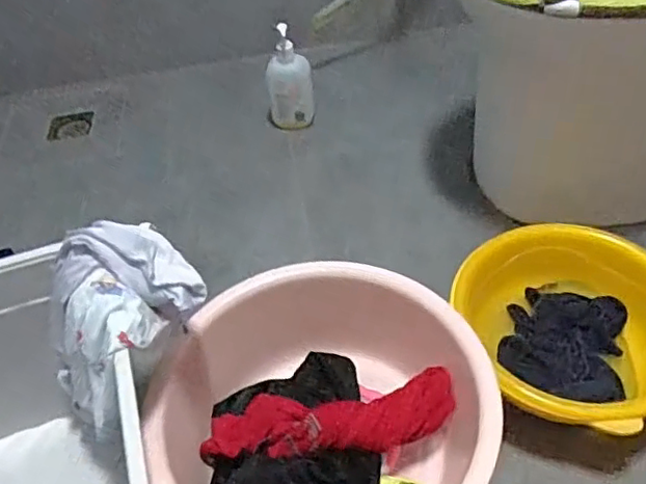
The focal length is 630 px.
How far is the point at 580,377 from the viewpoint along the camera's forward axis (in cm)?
83.5

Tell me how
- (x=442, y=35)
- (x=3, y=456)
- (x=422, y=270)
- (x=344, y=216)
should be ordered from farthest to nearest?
(x=442, y=35)
(x=344, y=216)
(x=422, y=270)
(x=3, y=456)

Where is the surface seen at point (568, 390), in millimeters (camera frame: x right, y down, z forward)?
(322, 194, 827)

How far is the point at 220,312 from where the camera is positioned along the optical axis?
0.807 meters

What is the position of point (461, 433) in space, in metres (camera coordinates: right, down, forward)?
(0.170, 0.235, 0.775)

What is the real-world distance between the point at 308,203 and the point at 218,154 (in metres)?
0.246

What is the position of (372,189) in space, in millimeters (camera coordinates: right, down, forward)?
(90, -96, 1154)

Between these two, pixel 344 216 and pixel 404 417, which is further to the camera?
pixel 344 216

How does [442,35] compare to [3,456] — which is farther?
[442,35]

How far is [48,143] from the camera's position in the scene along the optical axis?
1311mm

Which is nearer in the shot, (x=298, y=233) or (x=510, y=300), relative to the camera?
(x=510, y=300)

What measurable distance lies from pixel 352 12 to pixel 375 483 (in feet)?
3.457

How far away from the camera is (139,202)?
120.3cm

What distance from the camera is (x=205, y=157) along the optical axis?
1.271 metres

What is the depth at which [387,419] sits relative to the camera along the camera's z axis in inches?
29.00

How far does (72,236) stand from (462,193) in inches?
27.31

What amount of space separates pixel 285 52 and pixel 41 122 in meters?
0.551

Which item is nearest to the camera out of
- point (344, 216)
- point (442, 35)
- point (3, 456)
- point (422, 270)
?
point (3, 456)

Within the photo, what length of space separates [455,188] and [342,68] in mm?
454

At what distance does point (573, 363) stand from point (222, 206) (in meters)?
0.662

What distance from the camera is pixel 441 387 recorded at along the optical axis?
0.755 m

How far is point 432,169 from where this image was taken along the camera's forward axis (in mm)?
1167

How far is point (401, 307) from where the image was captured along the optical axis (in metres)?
0.870
